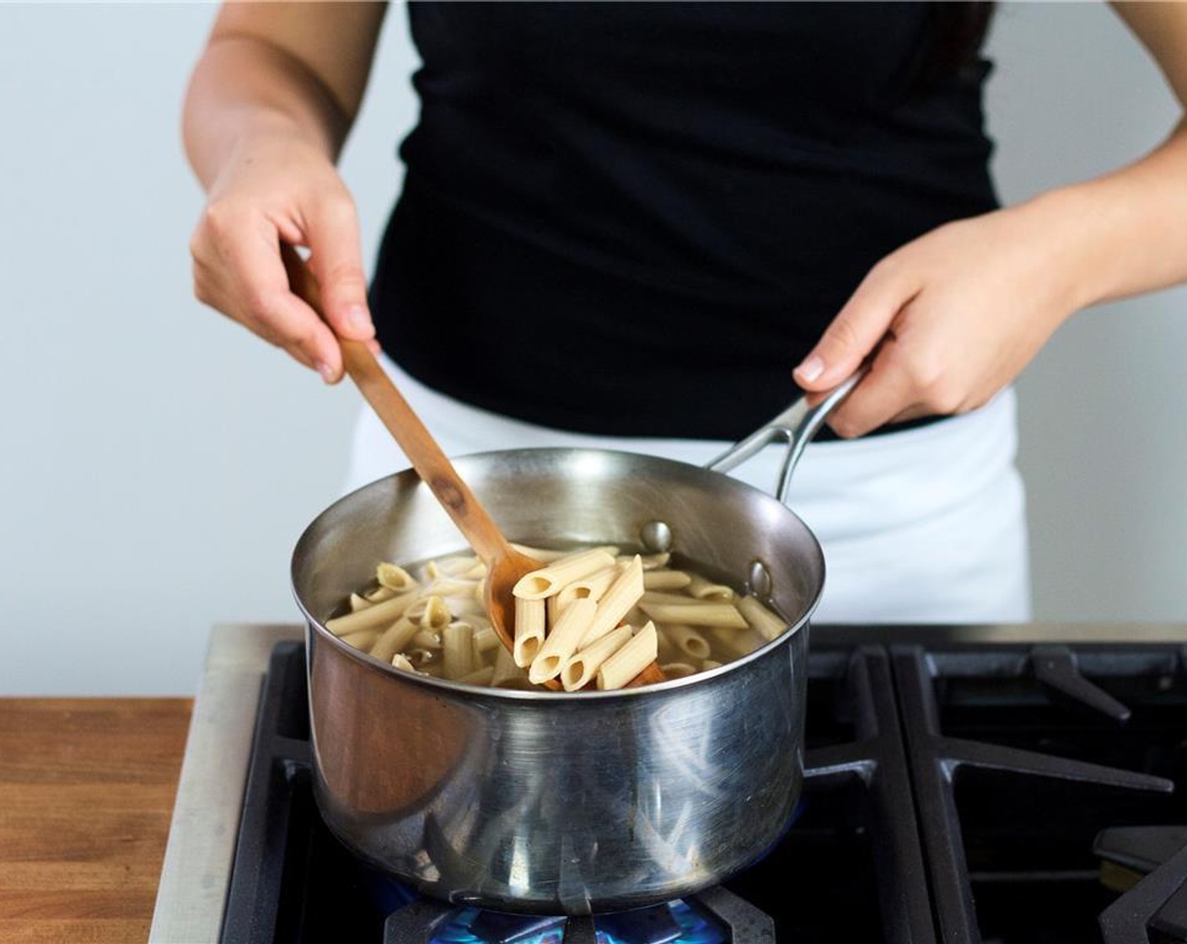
| the stainless steel saucepan measured width | 204 mm |
| object length the pot rim | 183 mm |
| straight-line distance the pot rim @ (555, 694) to the stainless steel saucepan @ (558, 747) | 25 mm |
| the wooden spoon distance from lens | 1000 mm |
